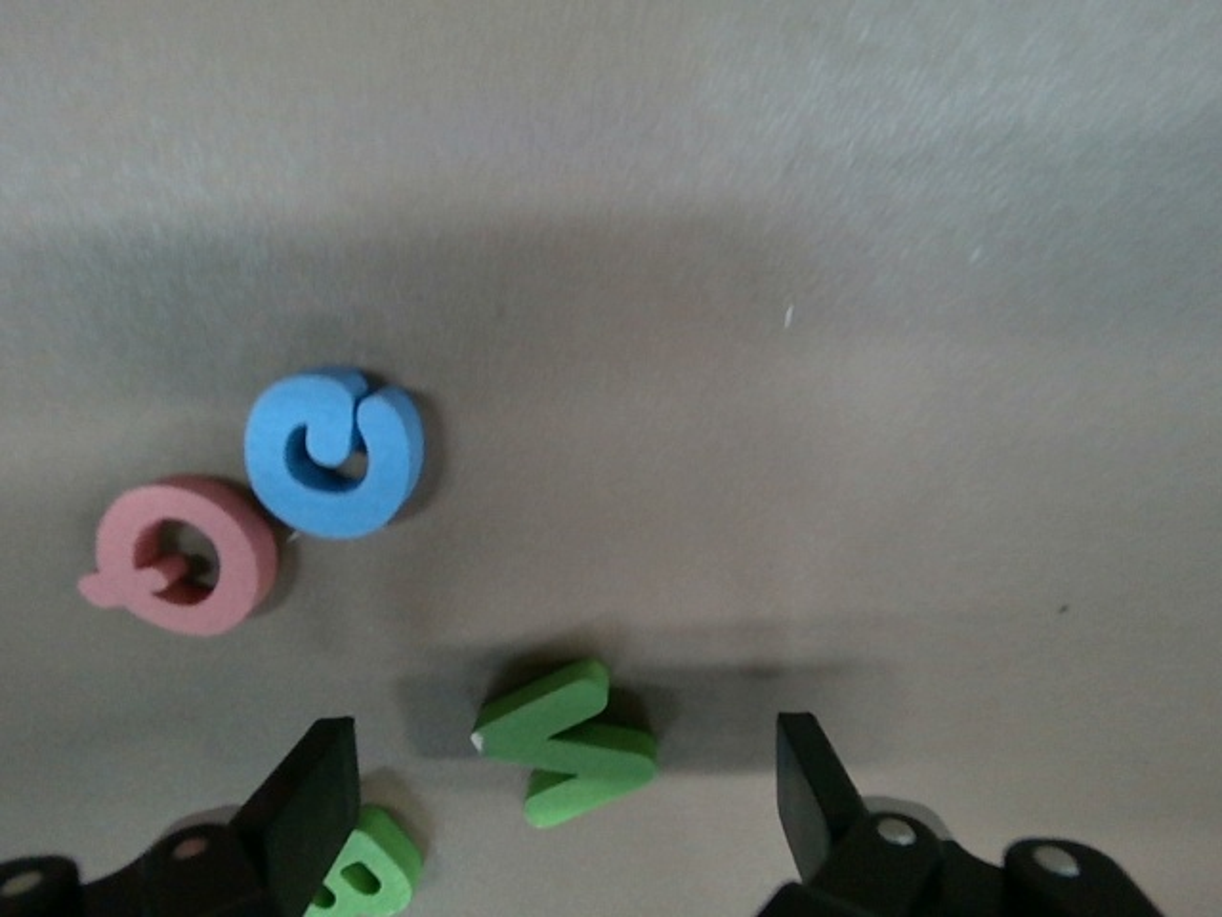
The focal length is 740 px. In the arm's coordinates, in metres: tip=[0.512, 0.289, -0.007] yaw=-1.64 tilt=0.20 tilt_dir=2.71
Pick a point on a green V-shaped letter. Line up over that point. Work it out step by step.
Green V-shaped letter: pixel (568, 744)
Where the gripper would land: (566, 730)
Offset right in the image: about 0.002 m
Offset up in the image: about 0.005 m
Image right, in the arm's axes = (cos(yaw), sin(yaw)) = (cos(-1.64), sin(-1.64)) = (-0.069, -0.998)
Image up, in the arm's axes = (-sin(yaw), cos(yaw)) = (0.998, -0.069)
Move = offset right * image right + offset up * image up = 0.002 * (-0.069, -0.998) + 0.005 * (0.998, -0.069) = (0.005, -0.002) m
New position = tip + move = (0.512, 0.289) + (0.005, -0.002) = (0.517, 0.287) m
Distance to move = sqrt(0.005^2 + (-0.002)^2) = 0.005 m
Already lined up (within 0.02 m)? 0.005 < 0.02, so yes
